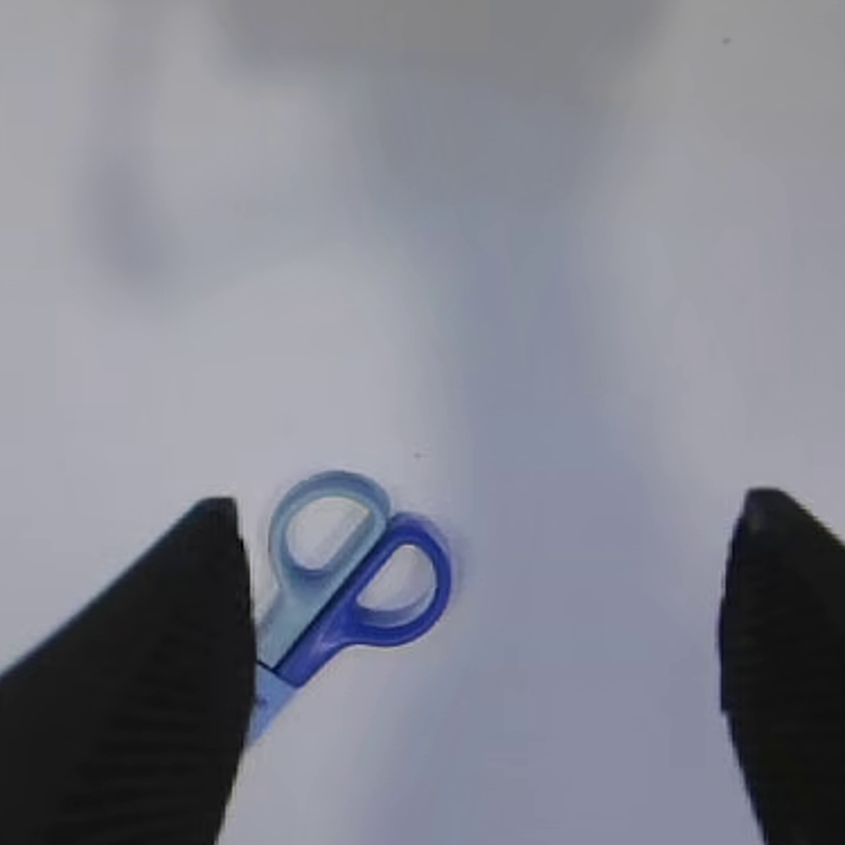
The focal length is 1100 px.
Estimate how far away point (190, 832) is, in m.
0.097
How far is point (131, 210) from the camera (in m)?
0.284
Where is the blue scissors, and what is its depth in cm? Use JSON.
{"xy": [343, 586], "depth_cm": 30.1}
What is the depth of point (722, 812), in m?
0.335
